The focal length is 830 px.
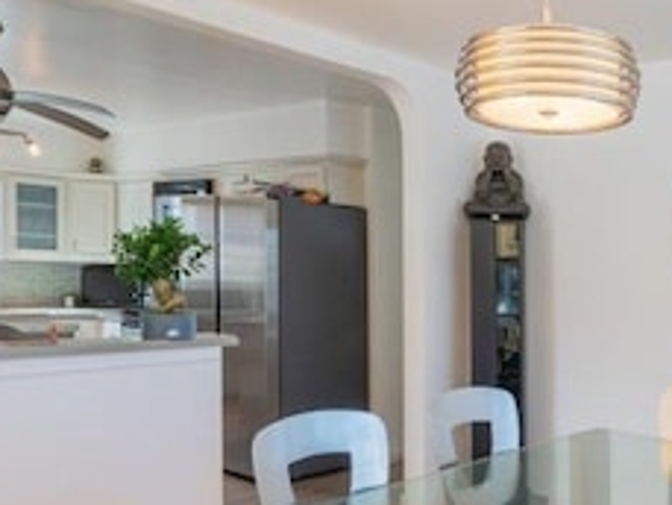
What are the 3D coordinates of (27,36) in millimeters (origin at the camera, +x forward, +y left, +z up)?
(4324, 1406, 1002)

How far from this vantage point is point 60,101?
13.2 feet

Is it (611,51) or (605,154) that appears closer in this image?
(611,51)

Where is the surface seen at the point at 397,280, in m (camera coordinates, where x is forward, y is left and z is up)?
(5.49, -0.44, -0.20)

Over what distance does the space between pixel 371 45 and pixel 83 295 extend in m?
4.17

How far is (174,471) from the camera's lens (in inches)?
126

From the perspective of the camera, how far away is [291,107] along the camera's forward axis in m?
5.50

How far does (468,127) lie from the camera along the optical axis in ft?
13.8

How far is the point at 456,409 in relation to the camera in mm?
2798

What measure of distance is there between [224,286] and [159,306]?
6.29 feet

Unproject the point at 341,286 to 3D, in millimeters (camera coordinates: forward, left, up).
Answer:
(5279, -72, -226)

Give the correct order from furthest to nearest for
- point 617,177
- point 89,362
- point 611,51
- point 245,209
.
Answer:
1. point 245,209
2. point 617,177
3. point 89,362
4. point 611,51

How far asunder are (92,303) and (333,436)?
4925 millimetres

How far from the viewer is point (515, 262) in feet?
13.1

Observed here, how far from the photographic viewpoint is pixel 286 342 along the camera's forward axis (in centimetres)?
498

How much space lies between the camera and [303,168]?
5439 mm

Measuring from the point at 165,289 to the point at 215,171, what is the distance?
2629mm

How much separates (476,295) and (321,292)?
4.64ft

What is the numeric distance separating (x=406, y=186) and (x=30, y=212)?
3668mm

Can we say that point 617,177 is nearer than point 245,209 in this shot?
Yes

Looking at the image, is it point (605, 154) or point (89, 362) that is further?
point (605, 154)

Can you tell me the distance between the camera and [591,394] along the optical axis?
3873 mm

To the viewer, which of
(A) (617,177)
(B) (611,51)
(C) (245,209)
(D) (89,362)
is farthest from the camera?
(C) (245,209)
